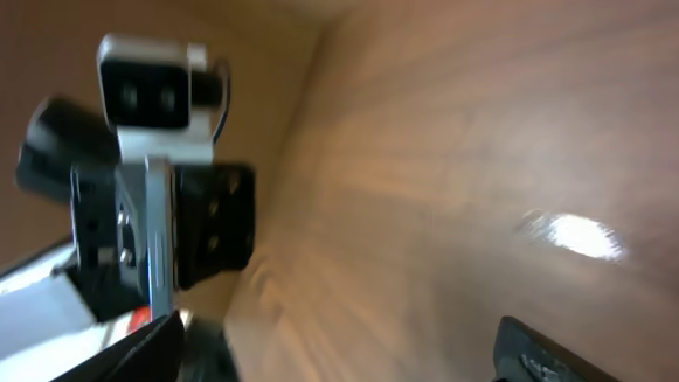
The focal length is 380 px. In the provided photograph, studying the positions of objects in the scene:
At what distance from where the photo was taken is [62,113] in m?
0.256

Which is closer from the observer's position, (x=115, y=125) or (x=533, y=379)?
(x=533, y=379)

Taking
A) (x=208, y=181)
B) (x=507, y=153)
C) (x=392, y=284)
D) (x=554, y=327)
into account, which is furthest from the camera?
(x=392, y=284)

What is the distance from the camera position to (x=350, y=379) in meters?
0.417

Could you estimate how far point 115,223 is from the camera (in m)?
0.215

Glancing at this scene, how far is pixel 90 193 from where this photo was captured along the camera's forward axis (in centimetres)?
20.6

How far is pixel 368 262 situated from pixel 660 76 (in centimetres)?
31.5

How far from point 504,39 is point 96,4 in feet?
2.561

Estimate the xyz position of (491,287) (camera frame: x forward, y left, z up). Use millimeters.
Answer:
(294, -119, -76)

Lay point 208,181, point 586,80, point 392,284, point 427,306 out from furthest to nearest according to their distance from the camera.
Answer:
point 392,284, point 427,306, point 586,80, point 208,181

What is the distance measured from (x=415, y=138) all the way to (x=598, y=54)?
203mm

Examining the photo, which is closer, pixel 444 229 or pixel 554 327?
pixel 554 327

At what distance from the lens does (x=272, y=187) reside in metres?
0.897

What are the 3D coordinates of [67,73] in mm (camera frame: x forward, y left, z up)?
(747, 540, 234)

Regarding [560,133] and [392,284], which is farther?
[392,284]

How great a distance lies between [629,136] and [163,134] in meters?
0.285

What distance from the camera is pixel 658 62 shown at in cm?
23.8

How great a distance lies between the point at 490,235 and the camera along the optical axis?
0.310 metres

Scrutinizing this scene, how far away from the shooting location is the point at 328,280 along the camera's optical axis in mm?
527

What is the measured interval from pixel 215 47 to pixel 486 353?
0.814 metres

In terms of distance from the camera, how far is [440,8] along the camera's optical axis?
485 mm

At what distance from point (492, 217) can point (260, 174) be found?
0.693m

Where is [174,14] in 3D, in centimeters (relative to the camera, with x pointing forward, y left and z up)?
(80.5, 35.1, 37.6)
